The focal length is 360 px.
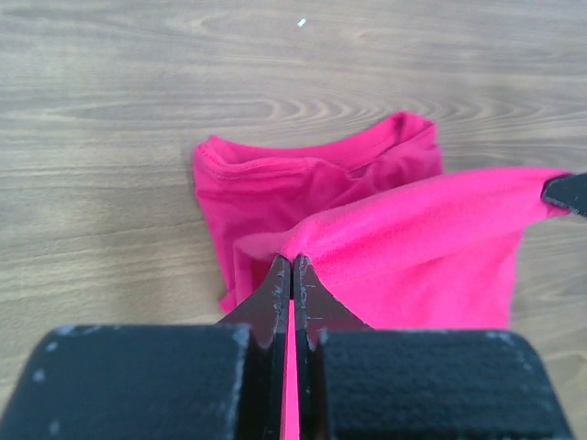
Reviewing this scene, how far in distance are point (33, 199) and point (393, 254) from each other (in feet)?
0.756

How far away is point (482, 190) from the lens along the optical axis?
21.3 centimetres

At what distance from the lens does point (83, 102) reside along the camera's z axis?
254mm

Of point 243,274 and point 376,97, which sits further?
point 376,97

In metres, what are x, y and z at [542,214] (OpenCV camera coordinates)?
(0.159, -0.002, 0.228)

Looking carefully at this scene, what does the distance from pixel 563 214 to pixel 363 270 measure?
149 mm

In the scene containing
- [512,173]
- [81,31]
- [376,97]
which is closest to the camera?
[512,173]

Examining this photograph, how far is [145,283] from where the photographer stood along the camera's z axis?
0.246 m

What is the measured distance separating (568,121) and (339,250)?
0.427 metres

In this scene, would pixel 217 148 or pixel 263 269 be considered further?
pixel 217 148

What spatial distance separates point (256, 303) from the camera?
93 mm

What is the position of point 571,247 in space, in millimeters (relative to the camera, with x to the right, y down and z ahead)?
(307, 34, 392)

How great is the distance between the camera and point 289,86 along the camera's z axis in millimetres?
312

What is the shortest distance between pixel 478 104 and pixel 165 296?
366mm

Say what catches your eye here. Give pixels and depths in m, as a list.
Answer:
- fabric (404,247): 0.187 m

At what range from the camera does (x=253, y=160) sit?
0.891 ft

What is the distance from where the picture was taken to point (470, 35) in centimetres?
40.3

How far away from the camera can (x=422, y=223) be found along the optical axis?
19.2cm
